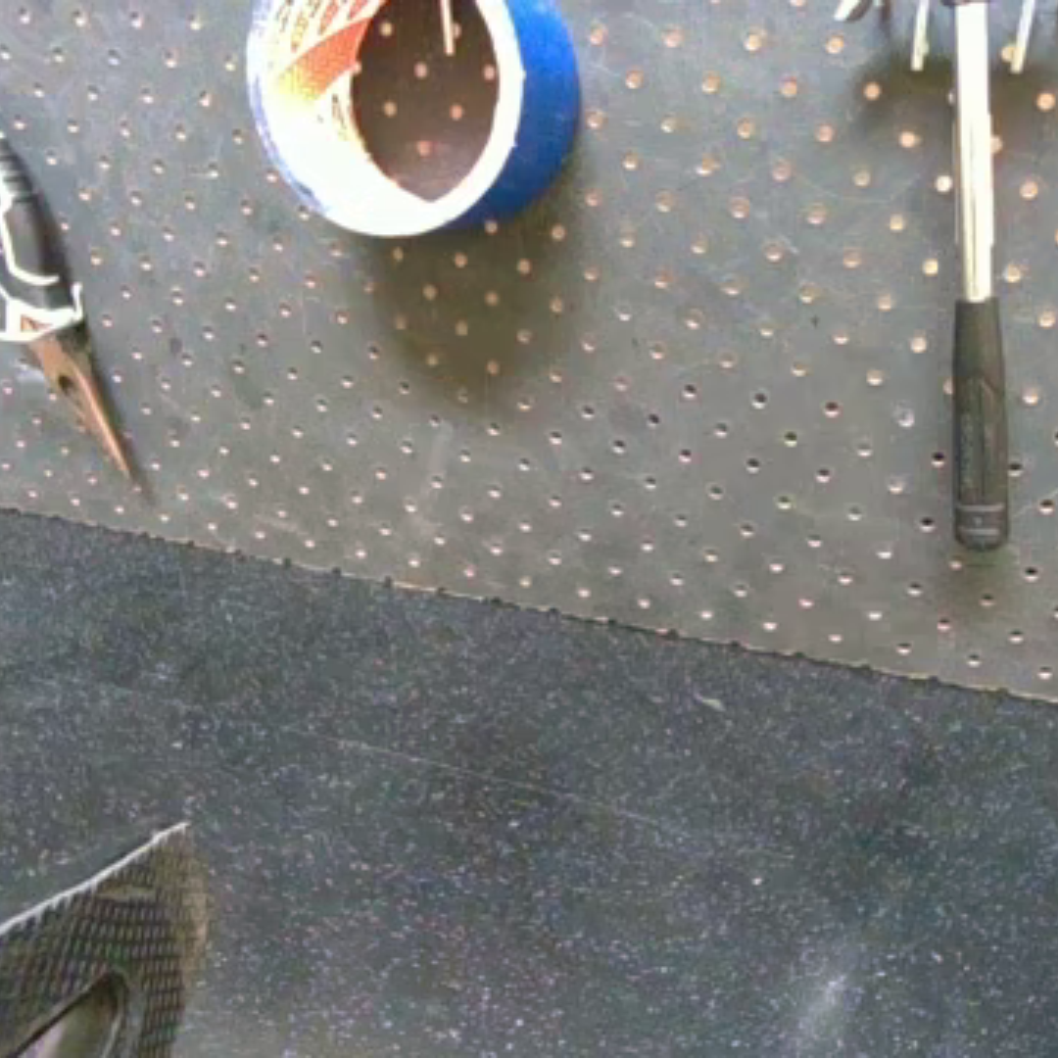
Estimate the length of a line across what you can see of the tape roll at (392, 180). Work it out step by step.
Real size ≈ 10.5 cm
Edge pixels: (257, 119), (577, 119)
Apparent size = 577 - 257 = 320 px
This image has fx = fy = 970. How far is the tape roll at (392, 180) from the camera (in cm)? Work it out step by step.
Depth = focal length · real size / apparent size = 970 · 10.5 / 320 = 31.8 cm
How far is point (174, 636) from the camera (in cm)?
39.0
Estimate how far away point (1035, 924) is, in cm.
27.7
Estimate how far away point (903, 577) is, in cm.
36.0
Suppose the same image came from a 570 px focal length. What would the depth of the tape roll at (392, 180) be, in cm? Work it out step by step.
Depth = focal length · real size / apparent size = 570 · 10.5 / 320 = 18.7 cm
